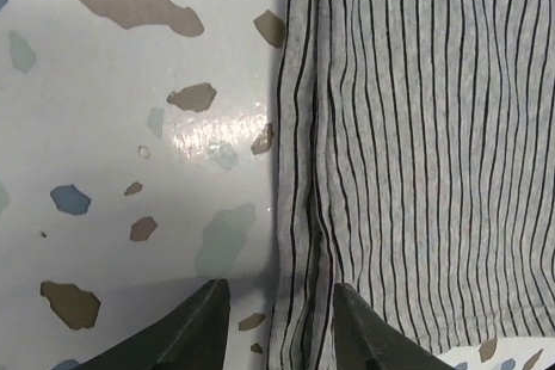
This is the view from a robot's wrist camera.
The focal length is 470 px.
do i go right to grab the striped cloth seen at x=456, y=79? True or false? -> True.
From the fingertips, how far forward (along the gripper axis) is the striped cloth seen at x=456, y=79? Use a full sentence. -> The axial distance from the jaws to the striped cloth seen at x=456, y=79 is 7 centimeters.
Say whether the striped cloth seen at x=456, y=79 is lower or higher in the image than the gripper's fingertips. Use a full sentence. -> In the image, the striped cloth seen at x=456, y=79 appears higher than the gripper's fingertips.
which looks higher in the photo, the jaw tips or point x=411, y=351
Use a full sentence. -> The jaw tips are higher in the photo.
